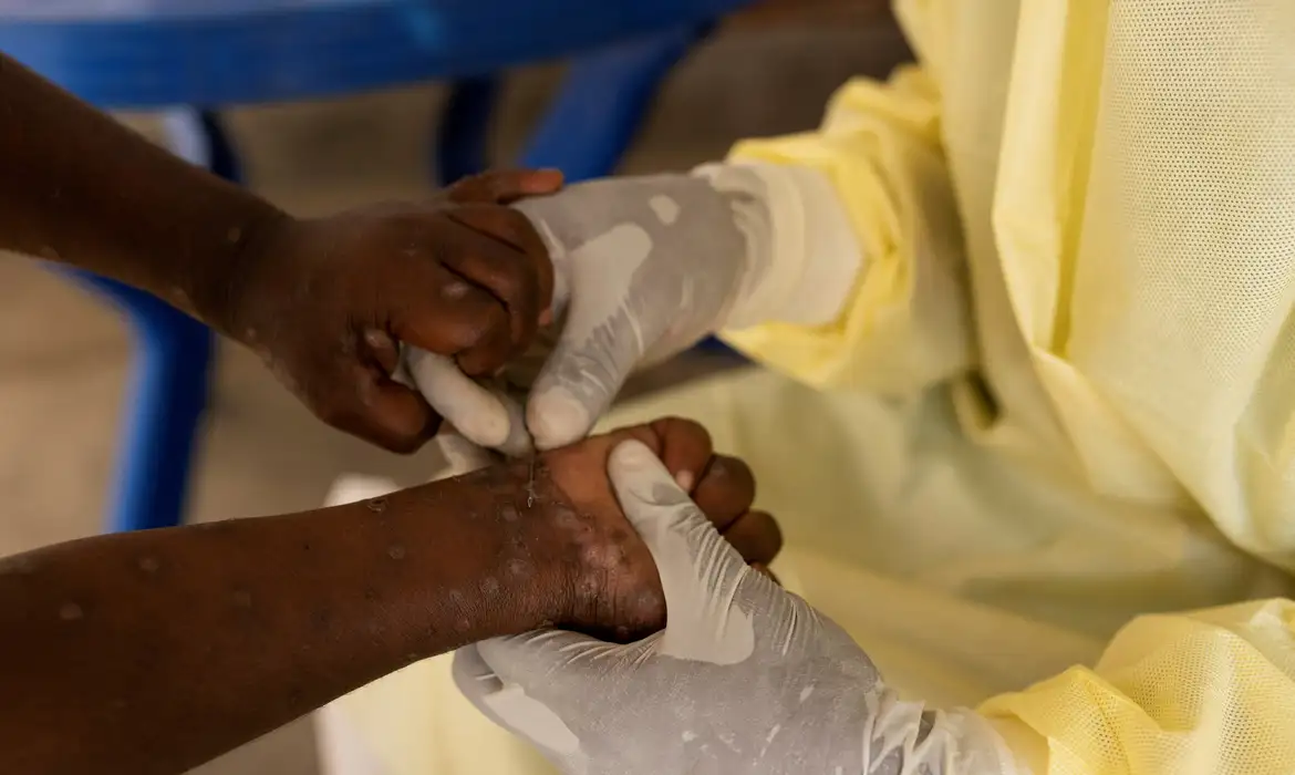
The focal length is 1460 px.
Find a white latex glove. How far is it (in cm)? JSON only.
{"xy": [660, 286], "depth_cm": 57.3}
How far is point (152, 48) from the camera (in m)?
0.684
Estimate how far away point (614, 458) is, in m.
0.532
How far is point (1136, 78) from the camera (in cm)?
49.3
